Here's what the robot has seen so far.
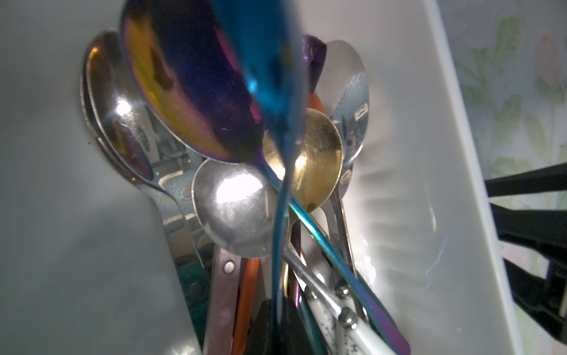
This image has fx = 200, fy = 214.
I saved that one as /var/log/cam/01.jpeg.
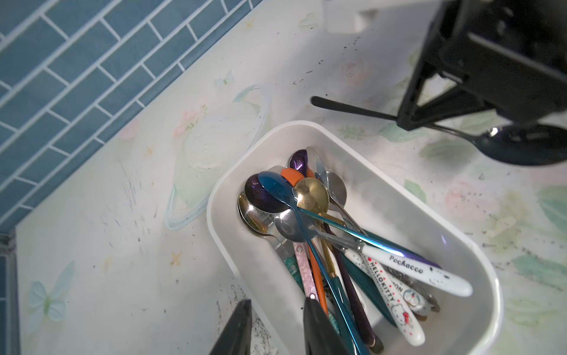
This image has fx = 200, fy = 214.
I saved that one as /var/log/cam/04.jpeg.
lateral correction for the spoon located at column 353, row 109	right
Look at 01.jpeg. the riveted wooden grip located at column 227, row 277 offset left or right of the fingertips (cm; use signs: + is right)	-2.3
